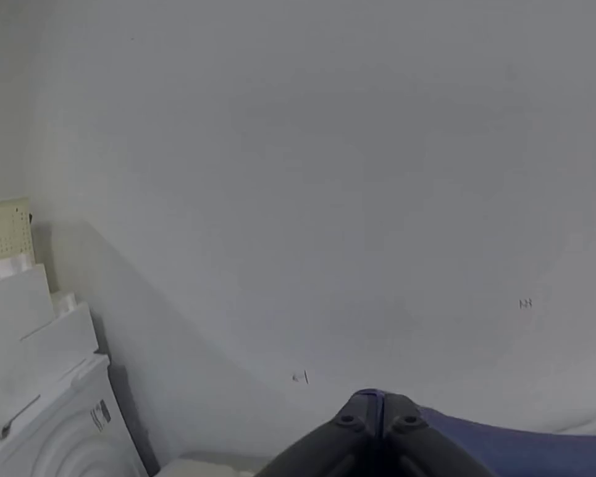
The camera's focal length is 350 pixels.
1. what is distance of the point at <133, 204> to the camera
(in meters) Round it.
approx. 1.00 meters
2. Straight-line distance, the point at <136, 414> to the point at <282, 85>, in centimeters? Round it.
approx. 120 centimeters
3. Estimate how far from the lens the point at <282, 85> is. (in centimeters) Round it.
approx. 86 centimeters
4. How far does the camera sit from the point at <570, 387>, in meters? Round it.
approx. 0.80 meters
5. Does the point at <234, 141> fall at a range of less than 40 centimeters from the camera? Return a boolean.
false
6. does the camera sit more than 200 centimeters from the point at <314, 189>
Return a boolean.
false
